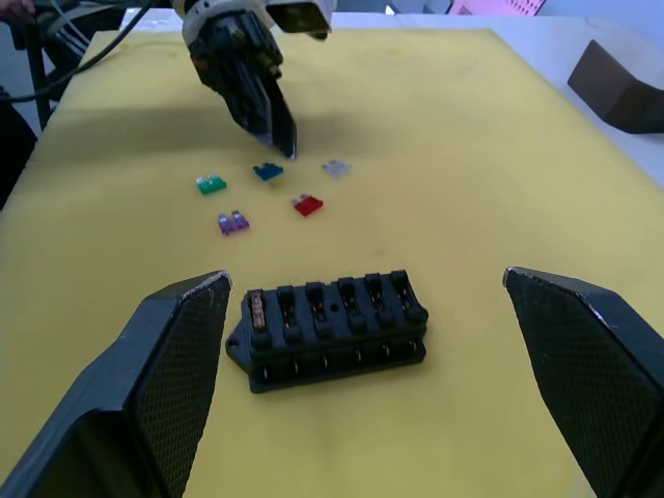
- orange fuse (x, y): (x=257, y=321)
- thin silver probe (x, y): no thin silver probe in this image
